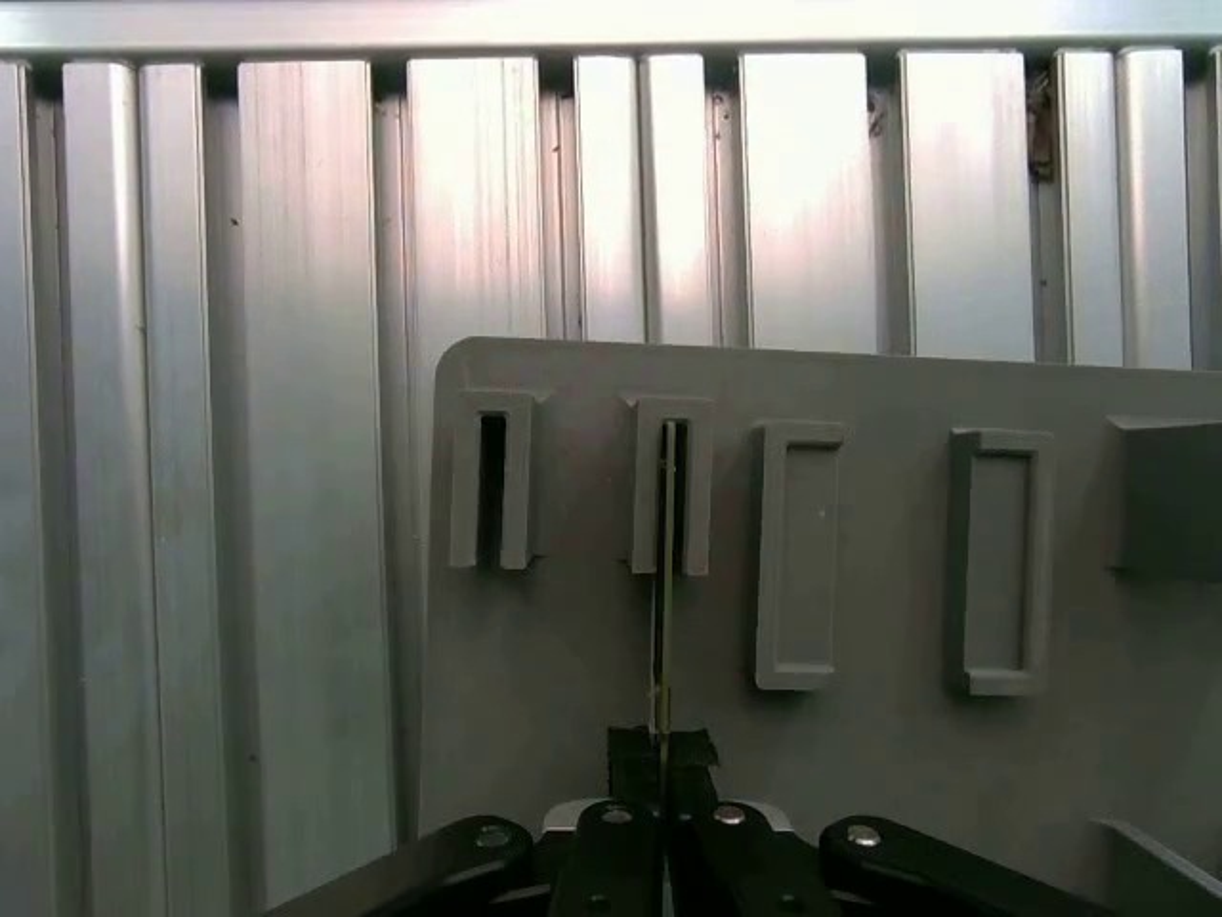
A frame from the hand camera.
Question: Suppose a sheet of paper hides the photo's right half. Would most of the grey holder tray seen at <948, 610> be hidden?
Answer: yes

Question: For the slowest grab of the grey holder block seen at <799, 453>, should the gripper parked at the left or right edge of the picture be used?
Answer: left

